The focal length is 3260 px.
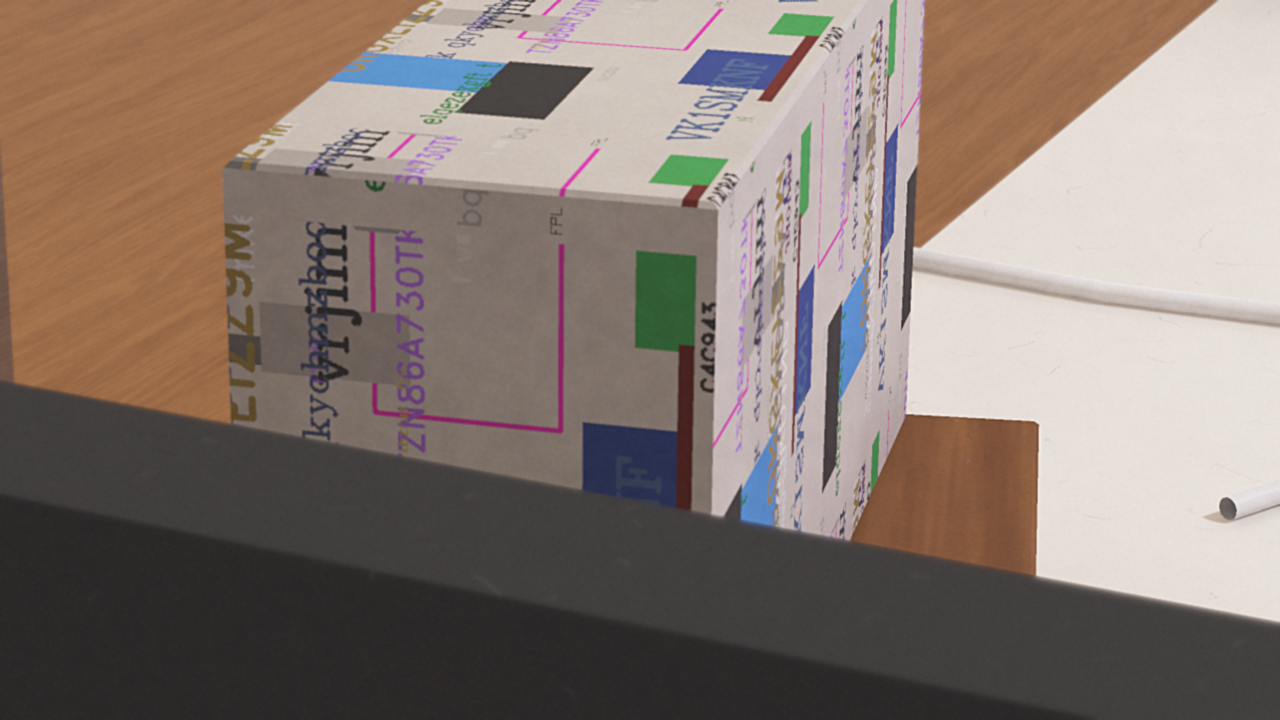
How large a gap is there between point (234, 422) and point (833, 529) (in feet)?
0.414

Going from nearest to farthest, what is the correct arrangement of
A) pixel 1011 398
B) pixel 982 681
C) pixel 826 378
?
pixel 982 681, pixel 826 378, pixel 1011 398

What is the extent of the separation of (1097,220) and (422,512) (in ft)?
2.238

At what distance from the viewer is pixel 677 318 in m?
0.414

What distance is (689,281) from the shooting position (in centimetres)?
41.2

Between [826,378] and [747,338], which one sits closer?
[747,338]

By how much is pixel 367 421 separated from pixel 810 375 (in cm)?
8.6

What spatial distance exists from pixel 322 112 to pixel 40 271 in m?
2.505

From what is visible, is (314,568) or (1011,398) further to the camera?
(1011,398)

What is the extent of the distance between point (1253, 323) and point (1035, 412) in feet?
0.295

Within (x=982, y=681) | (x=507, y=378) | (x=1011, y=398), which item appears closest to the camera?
(x=982, y=681)

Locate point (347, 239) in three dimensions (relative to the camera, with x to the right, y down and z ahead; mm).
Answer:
(-38, -16, 421)

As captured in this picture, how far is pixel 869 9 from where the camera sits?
511mm

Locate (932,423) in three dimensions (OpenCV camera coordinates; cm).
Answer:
(5.4, 1.2, 59.6)

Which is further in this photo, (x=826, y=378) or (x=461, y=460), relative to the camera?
(x=826, y=378)

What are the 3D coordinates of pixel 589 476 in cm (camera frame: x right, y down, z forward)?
(-0.7, 1.5, 42.4)

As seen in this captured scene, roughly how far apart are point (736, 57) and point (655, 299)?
0.231ft

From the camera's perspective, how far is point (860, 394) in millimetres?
540

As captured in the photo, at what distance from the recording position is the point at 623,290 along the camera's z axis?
414mm

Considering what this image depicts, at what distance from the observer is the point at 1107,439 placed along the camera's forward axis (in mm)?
754

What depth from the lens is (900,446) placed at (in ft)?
1.921

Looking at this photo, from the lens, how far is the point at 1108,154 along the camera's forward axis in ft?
3.177

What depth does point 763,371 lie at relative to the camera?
17.69 inches
